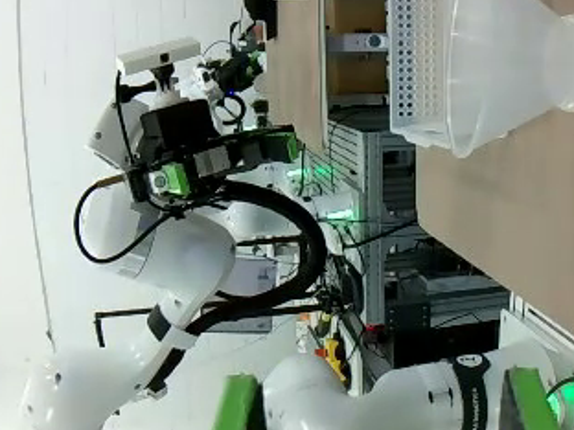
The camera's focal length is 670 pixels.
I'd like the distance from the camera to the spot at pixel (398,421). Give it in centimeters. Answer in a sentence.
The spot at pixel (398,421) appears at a camera distance of 81.0 centimeters.
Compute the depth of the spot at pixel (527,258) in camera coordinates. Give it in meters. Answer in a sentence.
The spot at pixel (527,258) appears at a camera distance of 0.676 meters.
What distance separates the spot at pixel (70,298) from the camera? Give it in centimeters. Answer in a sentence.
The spot at pixel (70,298) is at a depth of 463.3 centimeters.
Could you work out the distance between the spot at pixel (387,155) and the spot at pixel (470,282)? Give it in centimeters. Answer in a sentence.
Measured point to point, the spot at pixel (387,155) and the spot at pixel (470,282) are 54.9 centimeters apart.
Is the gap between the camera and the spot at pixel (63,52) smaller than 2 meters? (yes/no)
no
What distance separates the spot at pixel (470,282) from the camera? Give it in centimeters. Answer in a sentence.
In this image, the depth of the spot at pixel (470,282) is roughly 214.6 centimeters.
